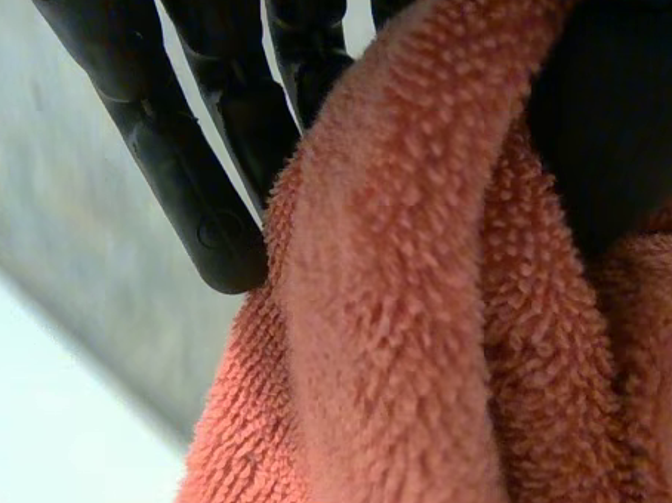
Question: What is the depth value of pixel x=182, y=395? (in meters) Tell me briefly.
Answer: 0.500 m from the camera.

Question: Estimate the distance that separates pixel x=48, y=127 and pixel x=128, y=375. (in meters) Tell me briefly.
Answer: 0.209 m or so.

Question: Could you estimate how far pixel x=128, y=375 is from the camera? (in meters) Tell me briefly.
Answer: 0.499 m or so.

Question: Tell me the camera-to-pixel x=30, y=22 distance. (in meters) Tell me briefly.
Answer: Estimated at 0.483 m.

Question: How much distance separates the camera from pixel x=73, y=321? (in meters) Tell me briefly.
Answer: That's 0.498 m.

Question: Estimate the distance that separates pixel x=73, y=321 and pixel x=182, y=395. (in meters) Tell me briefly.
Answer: Best guess: 0.108 m.

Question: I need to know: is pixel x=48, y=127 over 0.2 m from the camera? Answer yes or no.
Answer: yes

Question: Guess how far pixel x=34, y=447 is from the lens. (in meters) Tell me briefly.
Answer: 0.440 m, roughly.

